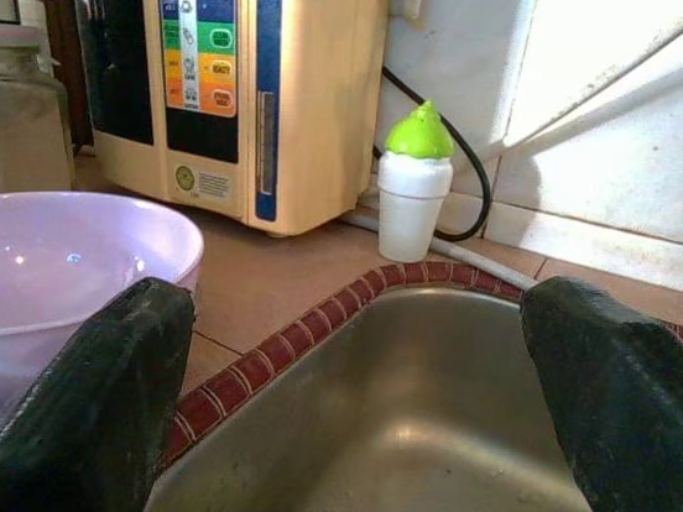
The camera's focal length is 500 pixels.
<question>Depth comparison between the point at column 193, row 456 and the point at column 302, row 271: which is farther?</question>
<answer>the point at column 302, row 271</answer>
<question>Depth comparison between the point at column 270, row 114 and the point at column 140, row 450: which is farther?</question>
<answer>the point at column 270, row 114</answer>
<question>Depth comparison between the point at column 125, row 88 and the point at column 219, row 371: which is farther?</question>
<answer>the point at column 125, row 88</answer>
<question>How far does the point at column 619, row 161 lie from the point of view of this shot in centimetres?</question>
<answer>39 centimetres</answer>
